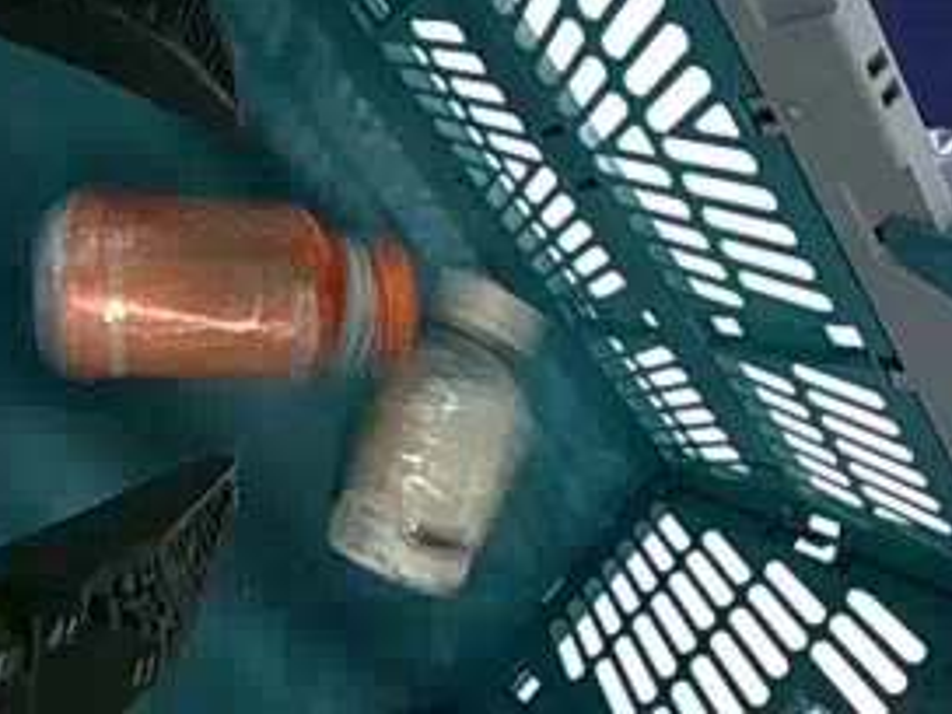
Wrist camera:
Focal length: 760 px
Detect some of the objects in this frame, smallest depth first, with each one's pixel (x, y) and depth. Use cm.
1. orange bottle: [124, 285], 24.0 cm
2. clear plastic bottle: [435, 463], 32.5 cm

